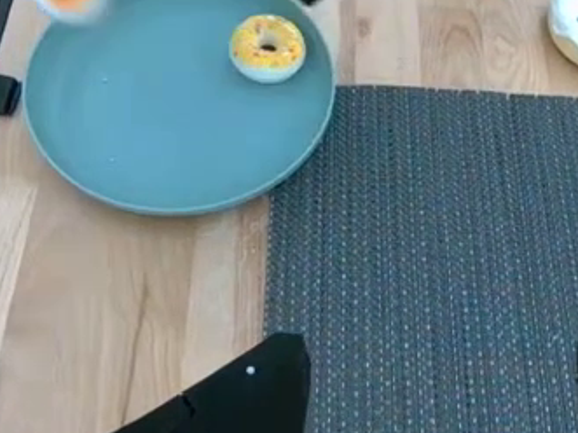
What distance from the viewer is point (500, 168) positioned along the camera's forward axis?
0.356 metres

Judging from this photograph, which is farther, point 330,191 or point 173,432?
point 330,191

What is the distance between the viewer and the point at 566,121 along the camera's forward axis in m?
0.371

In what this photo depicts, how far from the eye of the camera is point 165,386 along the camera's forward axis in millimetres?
307

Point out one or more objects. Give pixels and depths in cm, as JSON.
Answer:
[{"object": "yellow donut", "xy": [266, 48], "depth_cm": 38.1}]

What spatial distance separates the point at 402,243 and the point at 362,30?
0.165 metres

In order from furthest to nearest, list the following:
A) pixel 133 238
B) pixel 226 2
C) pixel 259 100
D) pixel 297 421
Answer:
1. pixel 226 2
2. pixel 259 100
3. pixel 133 238
4. pixel 297 421

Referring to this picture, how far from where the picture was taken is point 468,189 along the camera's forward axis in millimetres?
351

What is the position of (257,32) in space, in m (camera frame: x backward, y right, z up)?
(-0.381, -0.018, 0.119)

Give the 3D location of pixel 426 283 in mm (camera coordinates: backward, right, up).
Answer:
(-325, 82, -40)

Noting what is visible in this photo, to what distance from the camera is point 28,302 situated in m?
0.330

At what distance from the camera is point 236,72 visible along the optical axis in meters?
0.387

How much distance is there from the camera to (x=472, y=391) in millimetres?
297

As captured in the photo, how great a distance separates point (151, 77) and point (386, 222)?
0.583 ft

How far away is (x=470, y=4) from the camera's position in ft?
1.365

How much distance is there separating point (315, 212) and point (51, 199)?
153 millimetres

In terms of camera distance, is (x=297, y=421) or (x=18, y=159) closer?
(x=297, y=421)

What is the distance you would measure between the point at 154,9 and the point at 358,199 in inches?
7.53
